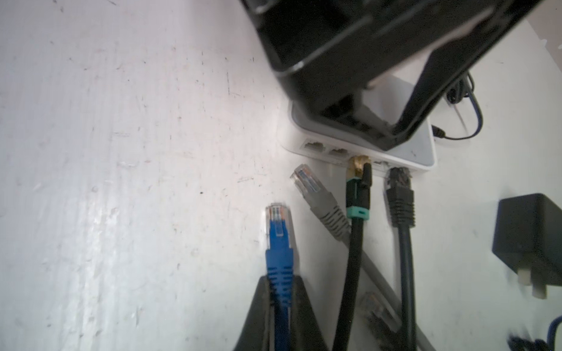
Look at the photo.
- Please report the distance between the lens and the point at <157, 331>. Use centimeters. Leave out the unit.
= 8.5
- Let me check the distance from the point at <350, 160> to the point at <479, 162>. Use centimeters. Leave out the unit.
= 14.7
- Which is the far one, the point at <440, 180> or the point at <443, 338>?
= point at <440, 180>
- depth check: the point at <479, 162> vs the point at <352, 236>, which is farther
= point at <479, 162>
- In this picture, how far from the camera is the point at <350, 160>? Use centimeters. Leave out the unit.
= 12.2
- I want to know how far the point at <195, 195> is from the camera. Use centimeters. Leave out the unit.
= 10.5
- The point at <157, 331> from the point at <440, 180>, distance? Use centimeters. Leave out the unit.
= 20.1
